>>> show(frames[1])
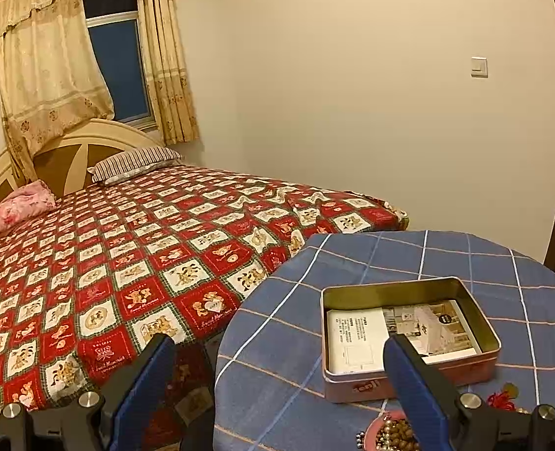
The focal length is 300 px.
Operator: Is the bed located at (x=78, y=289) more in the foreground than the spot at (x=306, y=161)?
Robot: yes
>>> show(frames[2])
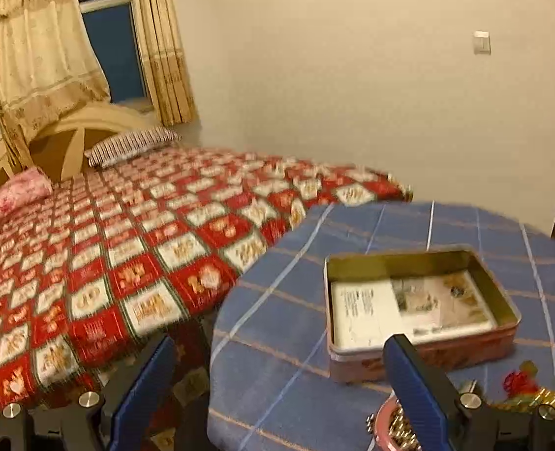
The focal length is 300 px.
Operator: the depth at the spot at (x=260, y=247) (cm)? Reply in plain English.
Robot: The spot at (x=260, y=247) appears at a camera distance of 52.4 centimeters.
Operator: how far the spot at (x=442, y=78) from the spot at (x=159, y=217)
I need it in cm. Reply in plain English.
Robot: The distance from the spot at (x=442, y=78) to the spot at (x=159, y=217) is 139.5 centimeters.
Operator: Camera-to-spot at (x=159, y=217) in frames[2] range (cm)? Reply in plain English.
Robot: The spot at (x=159, y=217) in frames[2] lies at roughly 69.6 centimeters from the camera.
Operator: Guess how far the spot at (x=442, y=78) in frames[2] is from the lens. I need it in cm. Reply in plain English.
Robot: The spot at (x=442, y=78) in frames[2] lies at roughly 120.2 centimeters from the camera.
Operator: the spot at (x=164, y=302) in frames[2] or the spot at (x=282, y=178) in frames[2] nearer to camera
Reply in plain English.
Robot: Of the spot at (x=164, y=302) in frames[2] and the spot at (x=282, y=178) in frames[2], the lower depth value goes to the spot at (x=164, y=302) in frames[2].
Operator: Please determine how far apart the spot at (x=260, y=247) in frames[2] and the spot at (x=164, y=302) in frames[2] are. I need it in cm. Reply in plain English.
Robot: As the crow flies, the spot at (x=260, y=247) in frames[2] to the spot at (x=164, y=302) in frames[2] is 19.0 centimeters.
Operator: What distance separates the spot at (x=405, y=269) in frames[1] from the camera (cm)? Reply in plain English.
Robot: The spot at (x=405, y=269) in frames[1] lies at roughly 48.4 centimeters from the camera.
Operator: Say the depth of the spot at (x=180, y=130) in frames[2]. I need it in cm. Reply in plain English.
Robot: The scene depth at the spot at (x=180, y=130) in frames[2] is 233.2 centimeters.
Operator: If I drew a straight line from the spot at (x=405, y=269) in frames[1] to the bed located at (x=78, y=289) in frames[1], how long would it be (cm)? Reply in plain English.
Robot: The 3D distance between the spot at (x=405, y=269) in frames[1] and the bed located at (x=78, y=289) in frames[1] comes to 66.8 centimeters.
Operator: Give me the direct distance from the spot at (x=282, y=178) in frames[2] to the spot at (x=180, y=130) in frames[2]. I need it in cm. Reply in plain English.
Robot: The distance from the spot at (x=282, y=178) in frames[2] to the spot at (x=180, y=130) in frames[2] is 186.6 centimeters.
